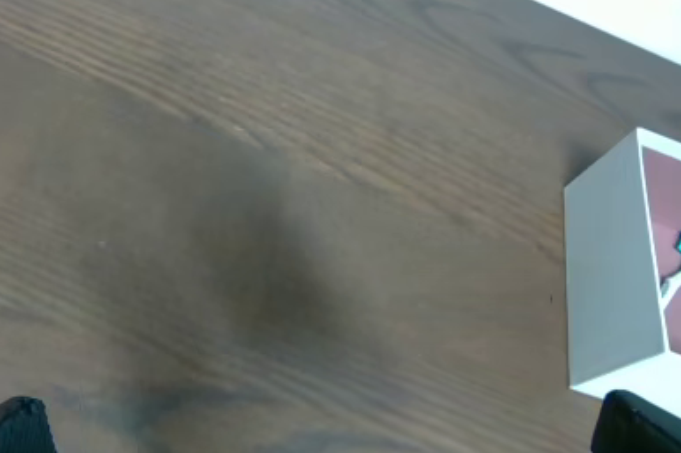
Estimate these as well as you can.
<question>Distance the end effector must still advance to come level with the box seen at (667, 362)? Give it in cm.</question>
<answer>21.0</answer>
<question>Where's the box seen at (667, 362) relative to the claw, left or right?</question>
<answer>right</answer>
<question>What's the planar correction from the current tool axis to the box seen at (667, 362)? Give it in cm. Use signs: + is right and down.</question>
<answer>22.3, 16.4</answer>
